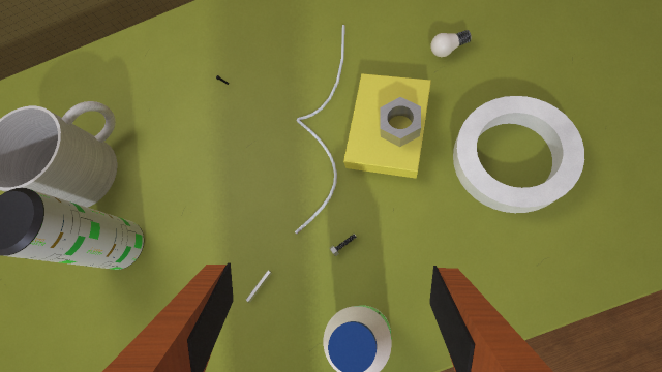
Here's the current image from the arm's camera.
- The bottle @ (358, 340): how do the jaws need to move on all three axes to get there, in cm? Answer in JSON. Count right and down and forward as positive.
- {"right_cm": 1.6, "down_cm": 9.2, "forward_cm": 8.1}
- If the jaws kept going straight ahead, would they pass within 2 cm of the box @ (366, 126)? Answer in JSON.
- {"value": false}
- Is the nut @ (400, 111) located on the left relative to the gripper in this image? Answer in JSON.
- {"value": false}
